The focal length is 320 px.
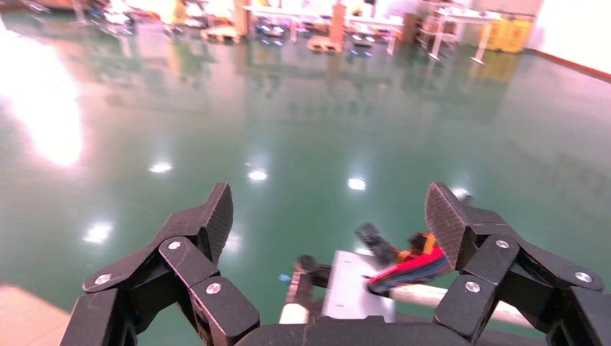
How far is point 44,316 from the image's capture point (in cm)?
40.0

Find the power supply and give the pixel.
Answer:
(353, 285)
